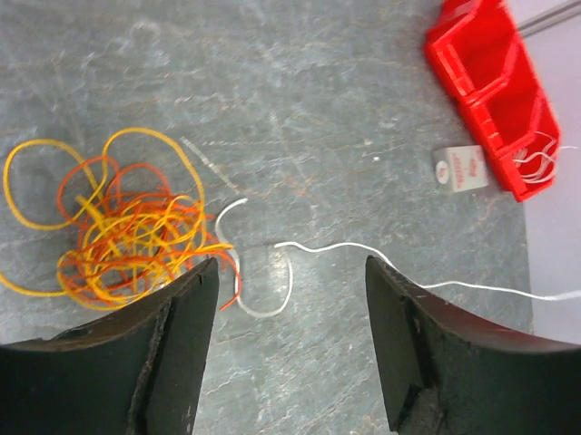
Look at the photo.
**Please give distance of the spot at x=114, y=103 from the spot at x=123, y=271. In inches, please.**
5.0

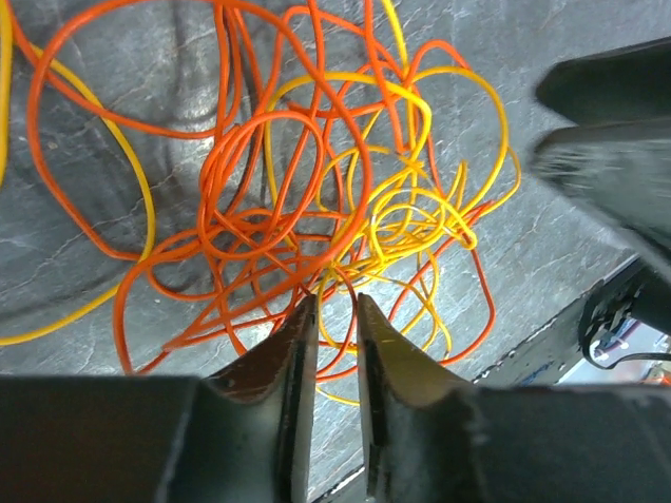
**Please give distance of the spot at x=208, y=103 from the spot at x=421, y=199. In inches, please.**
3.9

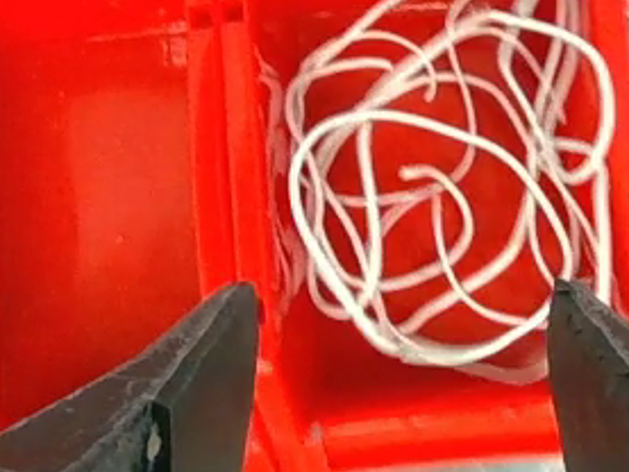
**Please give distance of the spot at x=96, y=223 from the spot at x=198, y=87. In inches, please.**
4.0

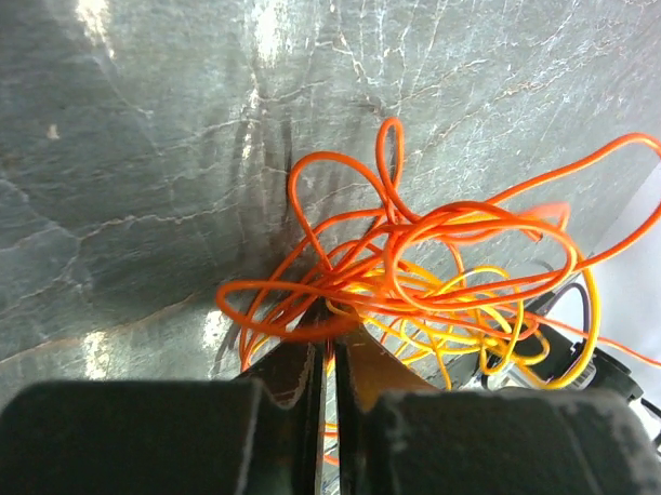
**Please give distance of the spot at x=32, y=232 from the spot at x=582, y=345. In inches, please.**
22.8

